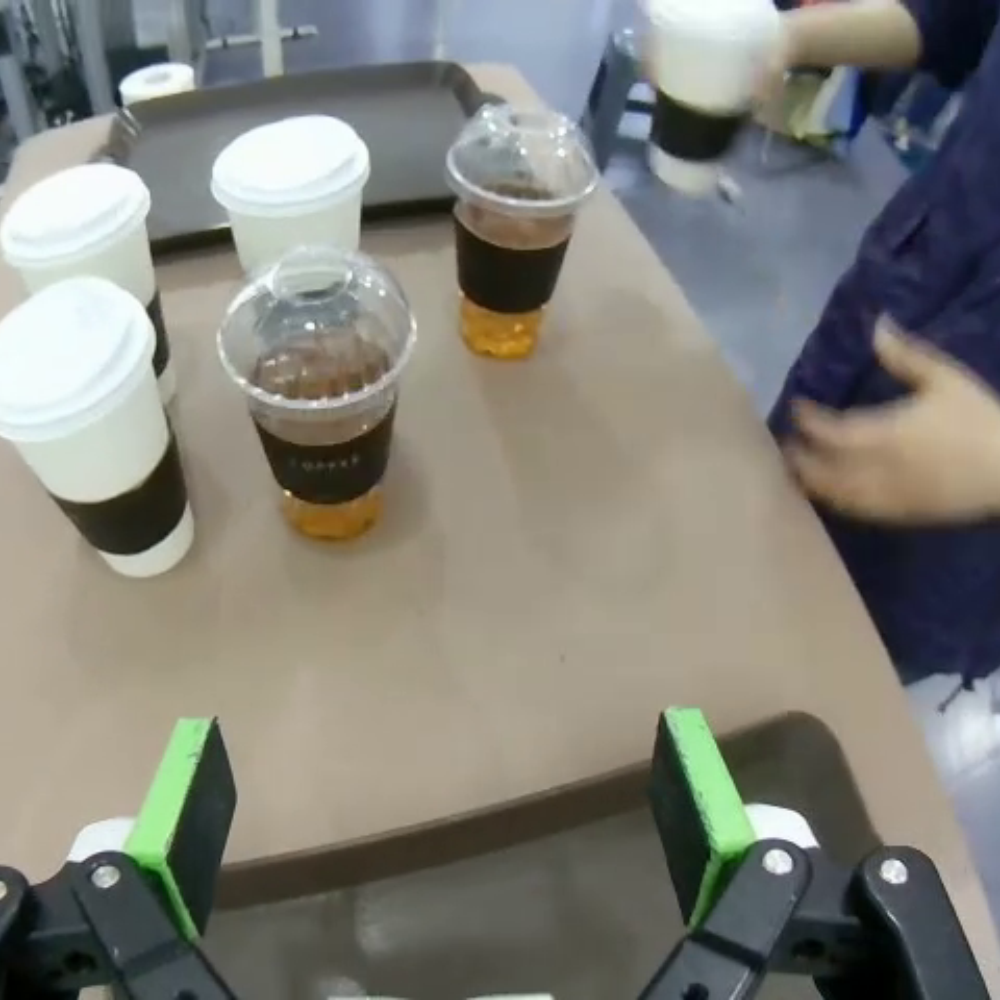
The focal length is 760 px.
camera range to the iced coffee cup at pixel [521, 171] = 39 centimeters
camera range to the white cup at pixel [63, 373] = 28 centimeters
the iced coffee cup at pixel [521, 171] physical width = 7 centimeters
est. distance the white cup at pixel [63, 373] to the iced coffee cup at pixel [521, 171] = 27 centimeters
